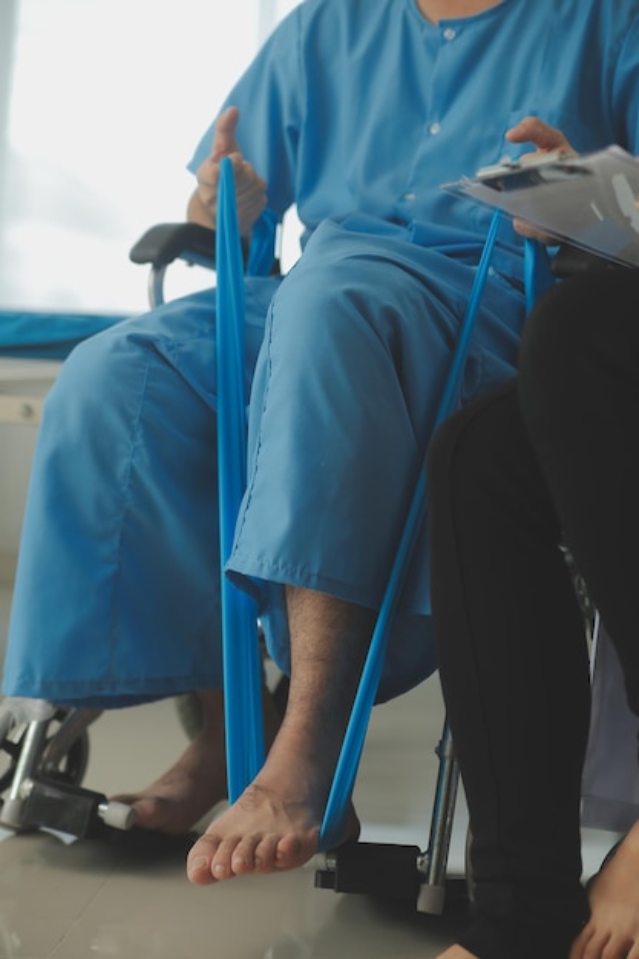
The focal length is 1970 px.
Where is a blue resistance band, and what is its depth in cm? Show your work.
Pixel: (230, 504)
Endpoints: (226, 160), (239, 794)
Span in pixels = sqrt((239 - 226)^2 + (794 - 160)^2) = 634 px
Actual span: about 61.0 cm
Depth = focal length * actual span / span in pixels = 1970 * 61.0 / 634 = 189.5 cm
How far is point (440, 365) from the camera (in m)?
1.889
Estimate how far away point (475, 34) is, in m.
2.216
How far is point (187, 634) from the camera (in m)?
2.060
